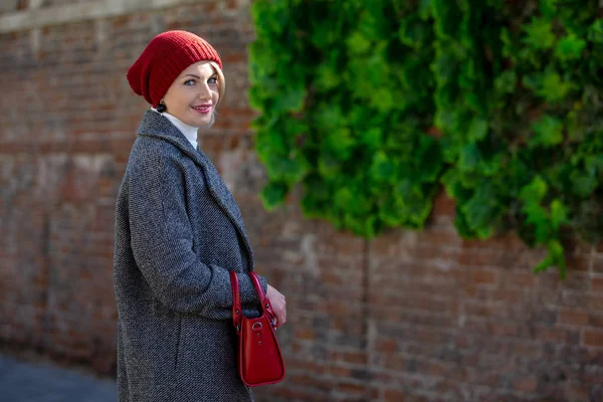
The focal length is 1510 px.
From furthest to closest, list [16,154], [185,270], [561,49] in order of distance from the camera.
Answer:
1. [16,154]
2. [561,49]
3. [185,270]

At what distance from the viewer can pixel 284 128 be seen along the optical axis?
30.2 ft

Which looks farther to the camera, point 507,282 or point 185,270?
point 507,282

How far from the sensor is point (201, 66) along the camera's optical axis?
4383mm

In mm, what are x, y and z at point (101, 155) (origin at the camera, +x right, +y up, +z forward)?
(-1538, 351, 11608)

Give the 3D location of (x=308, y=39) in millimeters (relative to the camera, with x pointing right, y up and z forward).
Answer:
(39, 969, 9093)

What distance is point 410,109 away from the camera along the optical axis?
27.2ft

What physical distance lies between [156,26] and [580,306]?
4546 millimetres

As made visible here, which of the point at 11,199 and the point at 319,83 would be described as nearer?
the point at 319,83

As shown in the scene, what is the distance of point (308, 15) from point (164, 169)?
495cm

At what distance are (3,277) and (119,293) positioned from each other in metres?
8.84

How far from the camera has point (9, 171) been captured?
12932mm

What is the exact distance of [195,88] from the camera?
4383 mm

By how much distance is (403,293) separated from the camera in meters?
8.64

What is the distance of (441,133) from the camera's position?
26.9ft

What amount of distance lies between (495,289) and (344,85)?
1.64 meters

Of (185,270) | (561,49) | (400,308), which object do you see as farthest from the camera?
(400,308)

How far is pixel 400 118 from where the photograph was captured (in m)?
8.33

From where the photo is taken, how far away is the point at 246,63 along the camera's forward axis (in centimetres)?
976

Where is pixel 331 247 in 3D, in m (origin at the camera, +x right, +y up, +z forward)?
(0.18, -0.28, 9.20)

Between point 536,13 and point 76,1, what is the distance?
5.44 m

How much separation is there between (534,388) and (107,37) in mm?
5154
